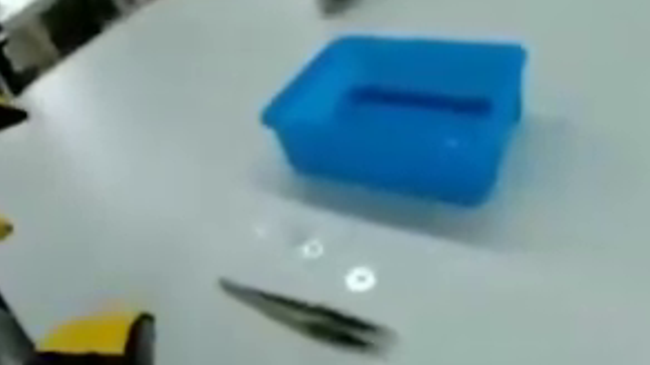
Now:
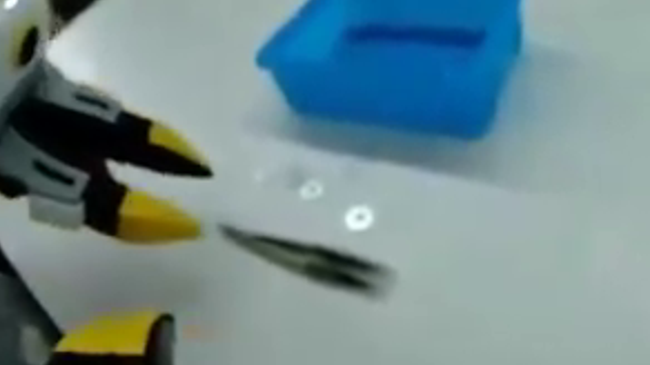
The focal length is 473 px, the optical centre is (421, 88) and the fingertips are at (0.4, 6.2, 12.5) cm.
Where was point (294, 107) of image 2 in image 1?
[297, 167]
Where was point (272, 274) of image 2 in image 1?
[272, 330]
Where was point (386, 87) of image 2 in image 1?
[391, 154]
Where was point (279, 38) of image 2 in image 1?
[283, 98]
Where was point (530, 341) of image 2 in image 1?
out of view
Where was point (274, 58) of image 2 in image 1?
[279, 118]
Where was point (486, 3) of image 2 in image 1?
[489, 72]
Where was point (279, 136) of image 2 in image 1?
[280, 195]
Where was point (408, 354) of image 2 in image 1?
out of view
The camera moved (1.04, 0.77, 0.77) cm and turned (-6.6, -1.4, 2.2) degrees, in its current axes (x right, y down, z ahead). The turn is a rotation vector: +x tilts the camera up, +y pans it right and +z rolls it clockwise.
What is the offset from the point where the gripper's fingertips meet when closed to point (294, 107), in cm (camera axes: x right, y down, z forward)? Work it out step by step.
Match in image 1: (297, 167)
Lens distortion: too large to triangulate
Estimated depth ~ 34.9 cm
Right of the camera ~ -9.6 cm
Down from the camera ~ 1.5 cm
Offset = (right, down, depth) - fingertips = (-9.6, 1.5, 34.9) - (0.4, 6.2, 12.5) = (-10.0, -4.7, 22.4) cm
Would closing now pinch that exact spot? no
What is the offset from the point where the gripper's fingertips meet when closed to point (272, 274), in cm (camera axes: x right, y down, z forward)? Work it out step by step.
Match in image 1: (272, 330)
Lens distortion: too large to triangulate
Estimated depth ~ 24.6 cm
Right of the camera ~ -8.5 cm
Down from the camera ~ 10.7 cm
Offset = (right, down, depth) - fingertips = (-8.5, 10.7, 24.6) - (0.4, 6.2, 12.5) = (-8.9, 4.5, 12.1) cm
Would closing now pinch that exact spot? no
